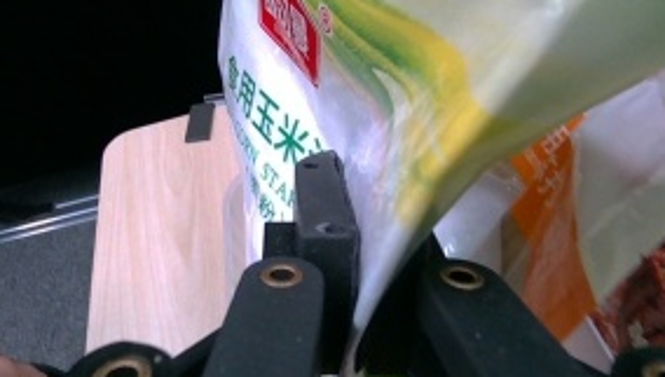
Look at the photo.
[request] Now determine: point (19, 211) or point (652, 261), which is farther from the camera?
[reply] point (19, 211)
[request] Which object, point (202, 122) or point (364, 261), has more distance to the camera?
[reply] point (202, 122)
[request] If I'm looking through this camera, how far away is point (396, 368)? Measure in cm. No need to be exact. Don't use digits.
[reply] eight centimetres
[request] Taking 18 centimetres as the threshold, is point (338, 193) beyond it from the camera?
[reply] no
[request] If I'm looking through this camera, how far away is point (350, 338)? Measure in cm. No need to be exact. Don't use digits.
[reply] eight centimetres
